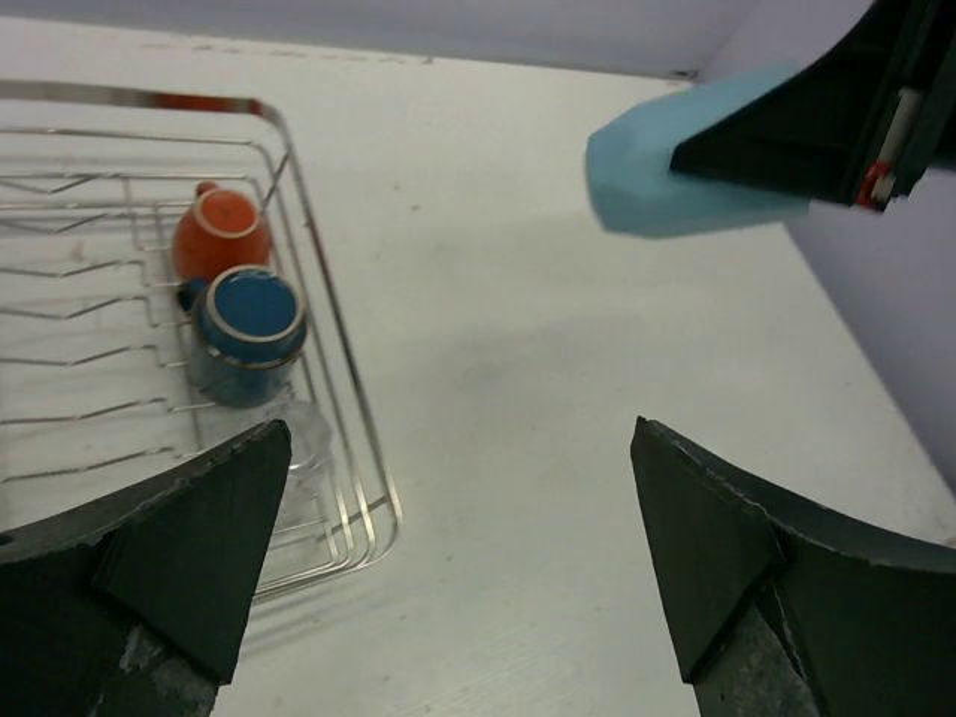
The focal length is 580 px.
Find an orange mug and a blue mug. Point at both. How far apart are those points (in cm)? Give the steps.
Orange mug: at (224, 232), depth ≈ 36.1 cm
Blue mug: at (247, 317), depth ≈ 31.7 cm
Gap in the image plane ≈ 6.5 cm
Depth gap = 36.1 − 31.7 = 4.4 cm
Straight-line distance = √(gap in the image plane² + depth gap²) = √(6.5² + 4.4²) = 7.8 cm
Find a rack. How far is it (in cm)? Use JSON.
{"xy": [100, 410], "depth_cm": 36.4}
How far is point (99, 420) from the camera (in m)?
0.361
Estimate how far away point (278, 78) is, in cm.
54.8
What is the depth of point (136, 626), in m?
0.084
